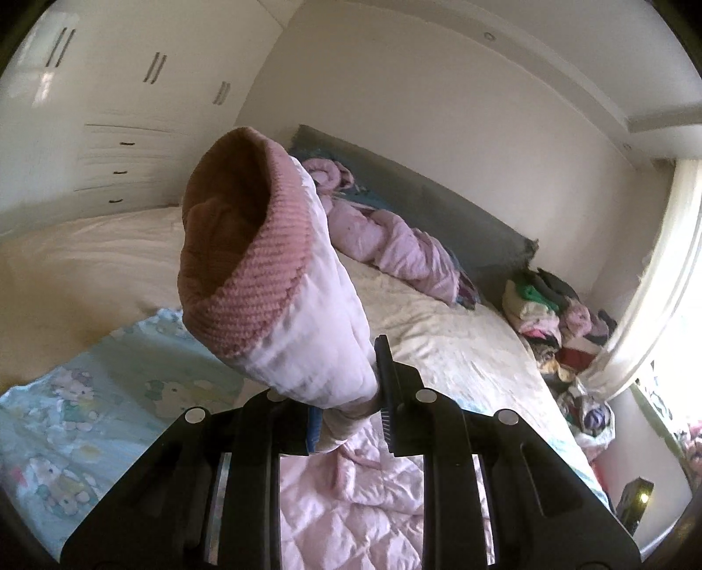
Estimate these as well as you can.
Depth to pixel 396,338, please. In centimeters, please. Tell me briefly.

The camera is separated from pixel 396,338 by 84.5 centimeters.

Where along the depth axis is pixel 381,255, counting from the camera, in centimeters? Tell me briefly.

The z-distance from the camera to pixel 381,255 is 136.5 centimeters.

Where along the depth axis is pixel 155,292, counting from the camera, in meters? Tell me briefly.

Pixel 155,292 is at a depth of 0.521 meters.

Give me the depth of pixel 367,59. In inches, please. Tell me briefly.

The distance between the lens and pixel 367,59 is 70.5 inches.

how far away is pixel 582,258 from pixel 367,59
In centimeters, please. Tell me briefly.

Between pixel 367,59 and pixel 582,258, the distance is 274.5 centimeters.

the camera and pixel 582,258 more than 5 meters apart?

No

